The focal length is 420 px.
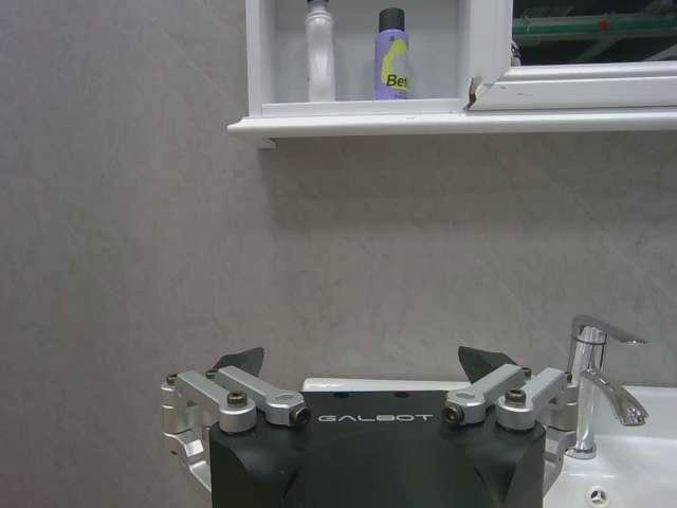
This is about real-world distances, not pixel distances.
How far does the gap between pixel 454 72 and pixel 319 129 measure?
0.828ft

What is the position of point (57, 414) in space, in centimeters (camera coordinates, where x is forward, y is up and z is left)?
(72.4, -27.3, 49.9)

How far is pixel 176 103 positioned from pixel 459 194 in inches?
17.90

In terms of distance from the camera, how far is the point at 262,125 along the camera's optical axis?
500 millimetres

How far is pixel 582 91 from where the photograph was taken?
474mm

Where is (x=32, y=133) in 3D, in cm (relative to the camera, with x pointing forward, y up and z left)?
(66.2, 20.3, 49.8)

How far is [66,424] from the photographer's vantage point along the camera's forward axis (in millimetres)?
726

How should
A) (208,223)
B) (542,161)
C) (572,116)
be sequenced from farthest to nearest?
1. (208,223)
2. (542,161)
3. (572,116)

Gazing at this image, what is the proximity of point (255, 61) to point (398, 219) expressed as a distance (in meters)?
0.291

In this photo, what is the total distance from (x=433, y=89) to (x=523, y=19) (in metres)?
0.140

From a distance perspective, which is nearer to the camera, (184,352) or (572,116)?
(572,116)

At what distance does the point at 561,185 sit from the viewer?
598mm

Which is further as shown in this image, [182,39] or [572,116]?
[182,39]

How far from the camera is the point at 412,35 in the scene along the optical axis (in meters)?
0.601

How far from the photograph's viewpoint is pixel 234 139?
586 millimetres

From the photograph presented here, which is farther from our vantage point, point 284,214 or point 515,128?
point 284,214

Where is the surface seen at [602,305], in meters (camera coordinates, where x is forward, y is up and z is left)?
(0.615, -0.068, -0.391)

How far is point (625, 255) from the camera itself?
1.977ft

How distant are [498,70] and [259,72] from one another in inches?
11.49

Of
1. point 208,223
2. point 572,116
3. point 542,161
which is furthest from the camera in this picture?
point 208,223

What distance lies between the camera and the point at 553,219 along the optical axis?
1.986 ft

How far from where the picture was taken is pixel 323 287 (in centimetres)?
65.1

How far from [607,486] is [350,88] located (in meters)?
0.639
